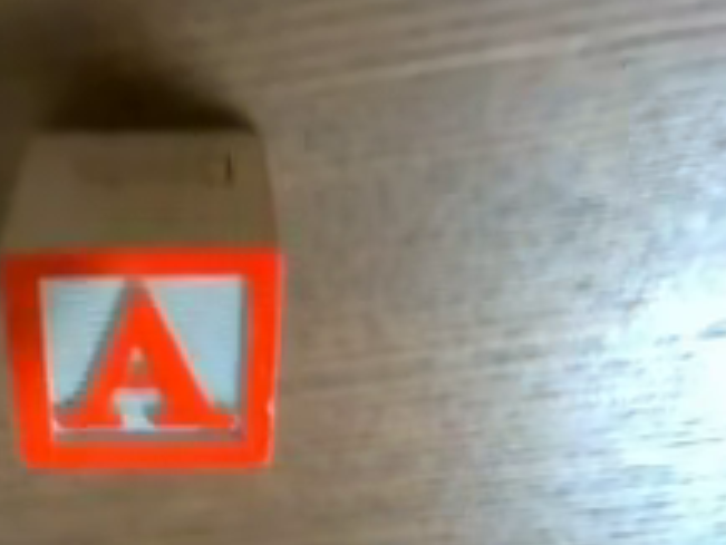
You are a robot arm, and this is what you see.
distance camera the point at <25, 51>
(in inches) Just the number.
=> 5.1
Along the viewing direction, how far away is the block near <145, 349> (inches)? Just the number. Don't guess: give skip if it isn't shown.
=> 4.6
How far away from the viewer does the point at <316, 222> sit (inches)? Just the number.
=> 5.8
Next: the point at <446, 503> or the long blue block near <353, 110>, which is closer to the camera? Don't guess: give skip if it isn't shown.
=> skip
